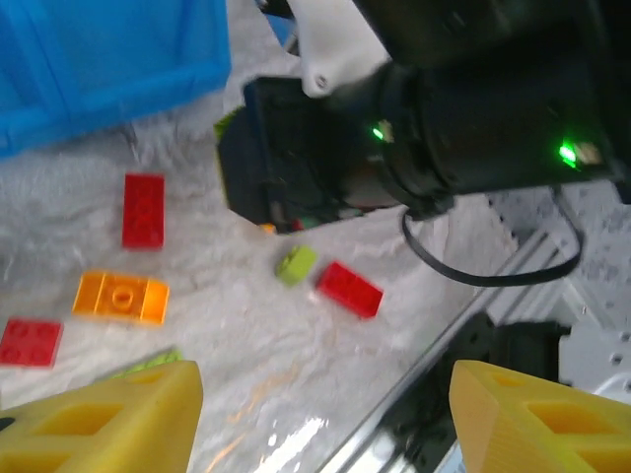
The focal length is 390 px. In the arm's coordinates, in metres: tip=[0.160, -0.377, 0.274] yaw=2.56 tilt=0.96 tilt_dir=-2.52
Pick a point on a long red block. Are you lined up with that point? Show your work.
Long red block: pixel (143, 212)
Spot straight below the gripper: (178, 401)
Offset right in the image ≈ -0.053 m
Offset up in the image ≈ 0.146 m
Image right, in the arm's axes = (cos(yaw), sin(yaw)) = (cos(2.56), sin(2.56)) = (-0.836, 0.549)
Image up, in the arm's axes = (-sin(yaw), cos(yaw)) = (-0.549, -0.836)
Move = offset right × image right + offset up × image up = -0.053 × (-0.836, 0.549) + 0.146 × (-0.549, -0.836) = (-0.036, -0.151) m
New position = tip + move = (0.160, -0.377) + (-0.036, -0.151) = (0.124, -0.528) m
Distance to move = √((-0.036)² + (-0.151)²) = 0.155 m
Lined up (within 0.02 m)? 0.155 ≥ 0.02, so no
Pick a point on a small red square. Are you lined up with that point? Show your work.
Small red square: pixel (30, 344)
Spot straight below the gripper: (178, 401)
Offset right in the image ≈ -0.106 m
Offset up in the image ≈ 0.034 m
Image right, in the arm's axes = (cos(yaw), sin(yaw)) = (cos(2.56), sin(2.56)) = (-0.836, 0.549)
Image up, in the arm's axes = (-sin(yaw), cos(yaw)) = (-0.549, -0.836)
Move = offset right × image right + offset up × image up = -0.106 × (-0.836, 0.549) + 0.034 × (-0.549, -0.836) = (0.070, -0.087) m
New position = tip + move = (0.160, -0.377) + (0.070, -0.087) = (0.230, -0.464) m
Distance to move = √(0.070² + (-0.087)²) = 0.112 m
Lined up (within 0.02 m)? 0.112 ≥ 0.02, so no
